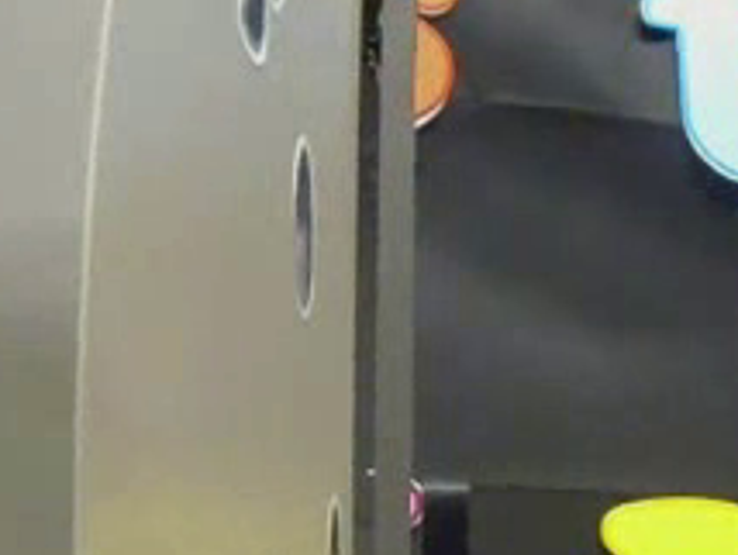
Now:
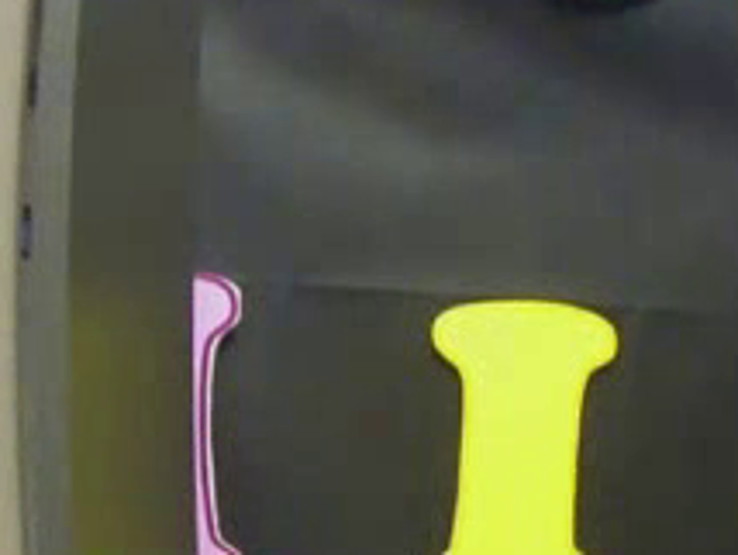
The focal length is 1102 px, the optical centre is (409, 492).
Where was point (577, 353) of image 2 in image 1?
[734, 546]
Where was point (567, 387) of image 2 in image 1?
out of view
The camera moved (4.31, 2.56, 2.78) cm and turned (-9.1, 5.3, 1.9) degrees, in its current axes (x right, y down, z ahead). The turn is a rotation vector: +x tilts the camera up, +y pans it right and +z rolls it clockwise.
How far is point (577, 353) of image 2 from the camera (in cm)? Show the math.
In image 1: (734, 546)
Lens distortion: too large to triangulate
Estimated depth ~ 96.8 cm
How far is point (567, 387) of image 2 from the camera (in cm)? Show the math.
In image 1: out of view, so can't triangulate
Estimated depth ~ 97.1 cm
